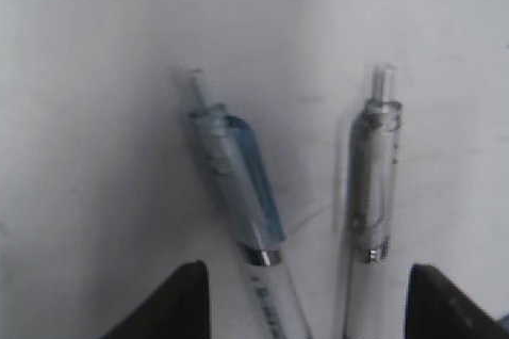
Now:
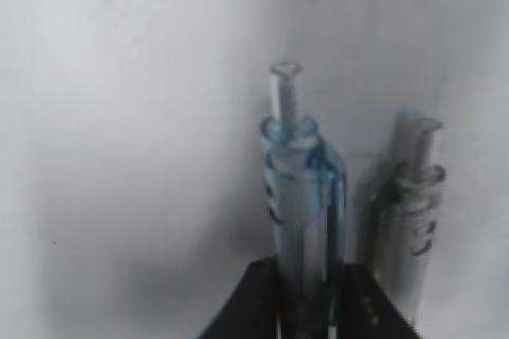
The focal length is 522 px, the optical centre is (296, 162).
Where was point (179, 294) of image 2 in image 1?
[177, 230]
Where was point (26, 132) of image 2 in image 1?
[56, 86]
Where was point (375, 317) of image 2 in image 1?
on the gripper
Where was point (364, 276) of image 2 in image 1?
on the gripper
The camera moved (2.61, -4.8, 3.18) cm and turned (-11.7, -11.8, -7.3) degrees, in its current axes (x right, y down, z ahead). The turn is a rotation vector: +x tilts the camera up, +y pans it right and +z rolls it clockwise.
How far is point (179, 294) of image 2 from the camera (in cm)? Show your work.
Same point in image 1: (177, 230)
Lens distortion: small
Without the rotation = (177, 230) rotated by (11.7, 11.8, 7.3) degrees = (286, 114)
Shift in y = 114 − 294 = -180 px
Pixels from centre = 114 − 162 = -48 px
Depth = (focal length × move down − pixels from centre × move ahead) / shift = (522 × (-4.8) − (-48) × 3.18) / (-180) = (-2505.6 − (-152.64)) / (-180) = -2352.96 / (-180) = 13.1 cm
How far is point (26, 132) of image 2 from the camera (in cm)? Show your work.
Same point in image 1: (56, 86)
Lens distortion: small
Without the rotation = (56, 86) rotated by (11.7, 11.8, 7.3) degrees = (185, -42)
Shift in y = -42 − 132 = -174 px
Pixels from centre = -42 − 162 = -204 px
Depth = (focal length × move down − pixels from centre × move ahead) / shift = (522 × (-4.8) − (-204) × 3.18) / (-174) = (-2505.6 − (-648.72)) / (-174) = -1856.88 / (-174) = 10.7 cm
